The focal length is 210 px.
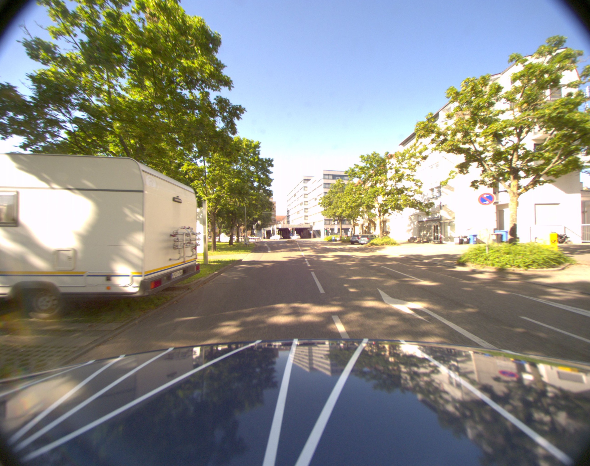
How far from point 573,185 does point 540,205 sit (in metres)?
3.55

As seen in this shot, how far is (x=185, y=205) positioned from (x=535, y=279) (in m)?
11.7

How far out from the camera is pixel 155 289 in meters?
3.96

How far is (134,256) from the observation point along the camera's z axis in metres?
3.62

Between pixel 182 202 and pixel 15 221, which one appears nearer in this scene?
pixel 15 221

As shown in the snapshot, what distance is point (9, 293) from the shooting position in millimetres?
3515

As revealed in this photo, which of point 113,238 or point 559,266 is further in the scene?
point 559,266

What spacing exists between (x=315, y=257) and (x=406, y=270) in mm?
6458

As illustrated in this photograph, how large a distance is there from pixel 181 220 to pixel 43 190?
2.16 m

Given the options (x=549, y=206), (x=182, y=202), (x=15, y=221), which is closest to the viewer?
(x=15, y=221)

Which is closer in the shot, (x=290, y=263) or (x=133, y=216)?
(x=133, y=216)

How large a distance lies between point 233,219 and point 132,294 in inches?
996

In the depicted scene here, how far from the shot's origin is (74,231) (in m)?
3.56

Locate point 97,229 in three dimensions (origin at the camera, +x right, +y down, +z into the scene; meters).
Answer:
(-3.43, -0.10, 3.58)

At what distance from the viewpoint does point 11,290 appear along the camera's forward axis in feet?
11.5

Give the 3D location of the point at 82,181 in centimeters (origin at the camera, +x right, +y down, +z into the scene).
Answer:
(-366, -91, 354)

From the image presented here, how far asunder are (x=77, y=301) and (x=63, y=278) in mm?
449

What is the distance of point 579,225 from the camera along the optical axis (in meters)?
18.7

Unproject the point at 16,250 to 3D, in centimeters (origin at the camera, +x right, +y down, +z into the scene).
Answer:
(-473, 26, 351)

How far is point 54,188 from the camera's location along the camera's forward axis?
351 centimetres

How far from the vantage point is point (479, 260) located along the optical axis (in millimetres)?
9440

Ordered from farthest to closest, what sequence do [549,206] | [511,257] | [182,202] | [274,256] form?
[549,206] → [274,256] → [511,257] → [182,202]

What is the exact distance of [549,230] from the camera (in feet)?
65.5
